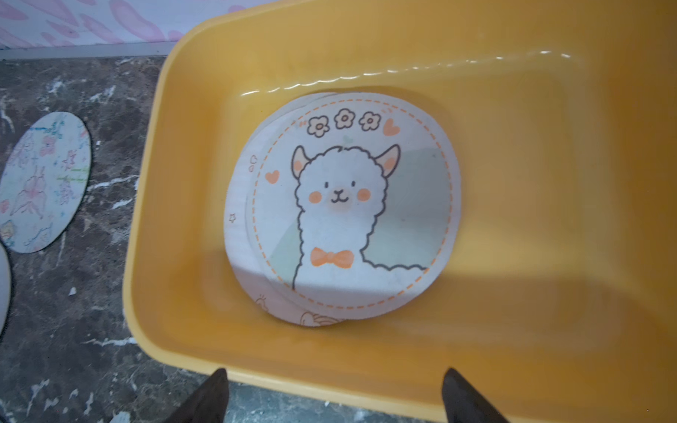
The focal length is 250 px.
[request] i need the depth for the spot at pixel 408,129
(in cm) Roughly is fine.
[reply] I'd estimate 20 cm.
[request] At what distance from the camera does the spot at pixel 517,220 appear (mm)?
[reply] Its depth is about 191 mm.
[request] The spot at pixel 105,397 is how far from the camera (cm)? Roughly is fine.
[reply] About 25 cm from the camera.
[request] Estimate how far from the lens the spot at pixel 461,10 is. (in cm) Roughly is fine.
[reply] Looks like 18 cm.
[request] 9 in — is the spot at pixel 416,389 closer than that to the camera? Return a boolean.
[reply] true
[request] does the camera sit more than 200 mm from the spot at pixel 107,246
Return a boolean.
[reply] true
